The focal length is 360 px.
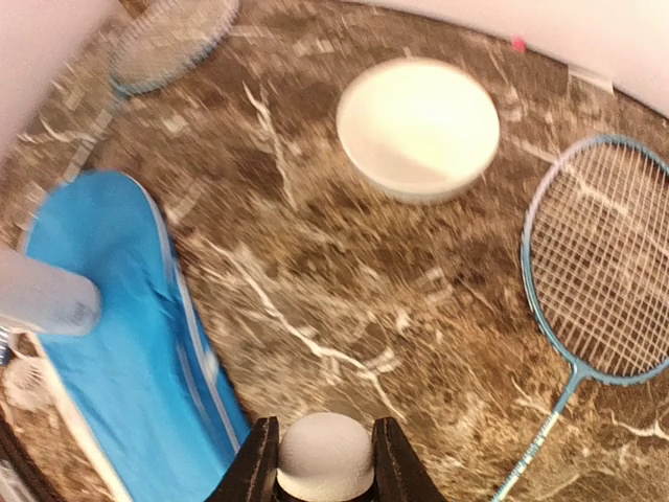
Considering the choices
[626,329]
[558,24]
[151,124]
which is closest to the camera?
[626,329]

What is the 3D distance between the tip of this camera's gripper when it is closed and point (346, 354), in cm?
17.9

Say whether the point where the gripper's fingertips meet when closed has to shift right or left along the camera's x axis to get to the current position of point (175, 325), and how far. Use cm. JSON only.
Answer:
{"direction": "left", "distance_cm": 13.1}

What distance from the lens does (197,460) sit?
25.6cm

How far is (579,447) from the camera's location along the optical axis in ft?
0.686

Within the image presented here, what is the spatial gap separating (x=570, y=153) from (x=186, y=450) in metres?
0.437

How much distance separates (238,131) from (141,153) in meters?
0.128

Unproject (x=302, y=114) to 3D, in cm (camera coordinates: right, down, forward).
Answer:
(-2.2, -13.6, 33.9)

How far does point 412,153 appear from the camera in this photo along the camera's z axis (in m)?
0.281

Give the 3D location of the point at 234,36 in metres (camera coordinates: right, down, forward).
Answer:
(-0.117, -0.281, 0.399)

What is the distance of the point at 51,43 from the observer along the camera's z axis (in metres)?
0.479

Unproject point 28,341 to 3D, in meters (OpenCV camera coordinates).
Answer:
(-0.356, 0.108, 0.320)

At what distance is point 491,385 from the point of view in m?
0.241

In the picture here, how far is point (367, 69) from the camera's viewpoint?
341 mm

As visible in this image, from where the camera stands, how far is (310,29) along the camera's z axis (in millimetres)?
375

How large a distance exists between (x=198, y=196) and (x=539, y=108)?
0.353 m

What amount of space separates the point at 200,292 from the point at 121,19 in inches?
22.39

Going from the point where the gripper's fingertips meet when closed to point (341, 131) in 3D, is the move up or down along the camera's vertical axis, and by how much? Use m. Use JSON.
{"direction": "up", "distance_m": 0.139}

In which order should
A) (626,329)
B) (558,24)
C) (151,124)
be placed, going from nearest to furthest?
(626,329)
(558,24)
(151,124)

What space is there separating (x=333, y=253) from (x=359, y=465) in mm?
217

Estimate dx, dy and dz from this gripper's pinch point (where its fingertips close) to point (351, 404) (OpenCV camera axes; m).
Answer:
(0.020, 0.065, 0.165)

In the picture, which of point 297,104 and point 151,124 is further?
point 151,124

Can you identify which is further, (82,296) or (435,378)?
(82,296)

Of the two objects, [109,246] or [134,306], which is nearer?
[134,306]

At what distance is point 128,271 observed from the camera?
31.8 centimetres

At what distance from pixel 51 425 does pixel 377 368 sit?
38.1cm

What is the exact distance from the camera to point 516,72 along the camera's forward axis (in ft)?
1.011
